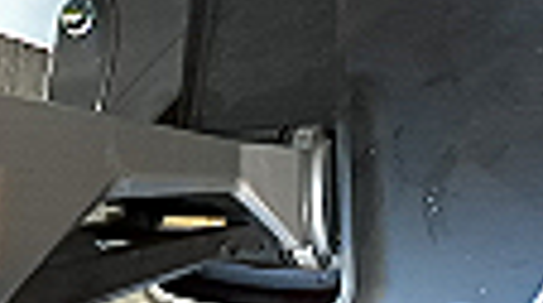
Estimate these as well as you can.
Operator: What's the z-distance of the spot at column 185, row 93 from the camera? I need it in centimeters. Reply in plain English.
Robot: I'd say 49.5 cm.
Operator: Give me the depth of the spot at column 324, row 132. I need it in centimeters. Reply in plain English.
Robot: 37.7 cm, roughly.
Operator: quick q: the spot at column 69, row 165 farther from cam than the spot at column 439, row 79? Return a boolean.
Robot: false
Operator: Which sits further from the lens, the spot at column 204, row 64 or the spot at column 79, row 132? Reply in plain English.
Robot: The spot at column 204, row 64 is further.
